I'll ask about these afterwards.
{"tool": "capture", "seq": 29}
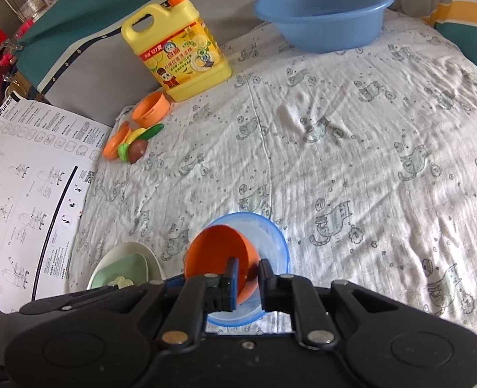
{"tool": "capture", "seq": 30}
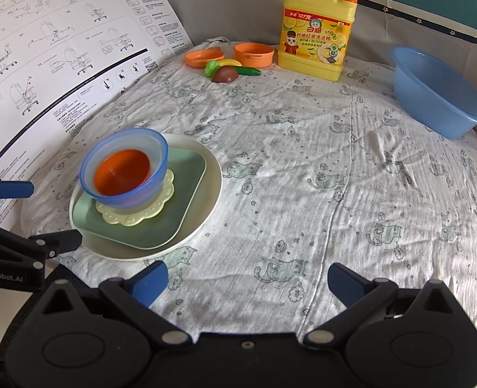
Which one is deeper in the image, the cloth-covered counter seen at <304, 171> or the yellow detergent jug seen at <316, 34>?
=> the yellow detergent jug
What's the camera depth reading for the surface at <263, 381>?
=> 0.040 m
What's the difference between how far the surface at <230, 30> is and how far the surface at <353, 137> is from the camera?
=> 0.270 m
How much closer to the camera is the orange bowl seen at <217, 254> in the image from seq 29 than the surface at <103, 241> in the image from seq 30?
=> 0.061 m
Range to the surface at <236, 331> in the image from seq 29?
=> 0.214 m
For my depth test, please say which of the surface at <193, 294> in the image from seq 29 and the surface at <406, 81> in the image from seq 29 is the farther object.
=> the surface at <406, 81> in the image from seq 29
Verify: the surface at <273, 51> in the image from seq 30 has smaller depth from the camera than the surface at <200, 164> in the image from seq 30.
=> no
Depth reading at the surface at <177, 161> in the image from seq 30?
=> 0.300 m
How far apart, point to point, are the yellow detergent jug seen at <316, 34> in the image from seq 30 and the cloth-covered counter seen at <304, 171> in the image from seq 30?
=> 0.328 m
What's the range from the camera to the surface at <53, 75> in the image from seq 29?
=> 0.578 m
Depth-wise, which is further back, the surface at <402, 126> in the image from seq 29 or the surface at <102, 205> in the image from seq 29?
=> the surface at <102, 205> in the image from seq 29
